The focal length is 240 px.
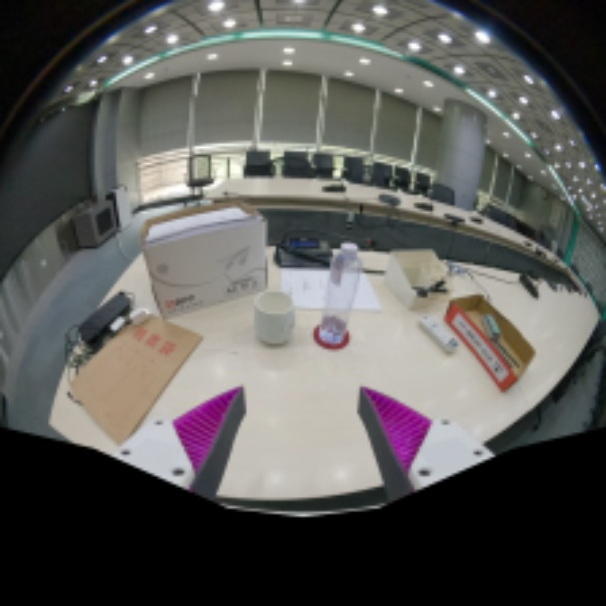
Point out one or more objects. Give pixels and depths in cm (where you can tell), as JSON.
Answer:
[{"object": "tall clear bottle", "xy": [344, 274]}, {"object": "large white box", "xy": [206, 258], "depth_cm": 52.9}, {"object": "pale table", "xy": [298, 434], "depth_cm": 37.4}, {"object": "flat brown cardboard sheet", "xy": [131, 377], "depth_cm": 39.7}, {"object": "small white cup", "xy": [277, 320], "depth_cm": 48.1}, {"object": "pale box", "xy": [417, 269], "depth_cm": 73.5}]

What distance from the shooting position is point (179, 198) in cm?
416.2

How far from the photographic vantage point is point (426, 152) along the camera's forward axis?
4.79m

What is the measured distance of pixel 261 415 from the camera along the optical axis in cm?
39.7

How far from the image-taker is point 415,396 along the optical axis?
448mm

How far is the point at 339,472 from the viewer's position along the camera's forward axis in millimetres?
319

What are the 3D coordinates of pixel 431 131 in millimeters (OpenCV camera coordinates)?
(3444, -4623, 4353)

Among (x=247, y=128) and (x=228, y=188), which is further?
(x=247, y=128)

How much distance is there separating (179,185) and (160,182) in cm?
48.0

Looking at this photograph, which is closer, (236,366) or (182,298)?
(236,366)

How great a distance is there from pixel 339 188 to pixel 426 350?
5.869ft

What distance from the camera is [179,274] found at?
1.678 feet

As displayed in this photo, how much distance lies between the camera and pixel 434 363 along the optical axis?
521 mm

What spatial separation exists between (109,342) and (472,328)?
1013 millimetres

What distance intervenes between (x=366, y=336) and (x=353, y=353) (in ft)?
0.23

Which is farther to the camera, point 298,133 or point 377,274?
point 298,133

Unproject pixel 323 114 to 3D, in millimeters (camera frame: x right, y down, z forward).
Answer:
(411, -4085, 3934)

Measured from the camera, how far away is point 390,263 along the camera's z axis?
29.11 inches
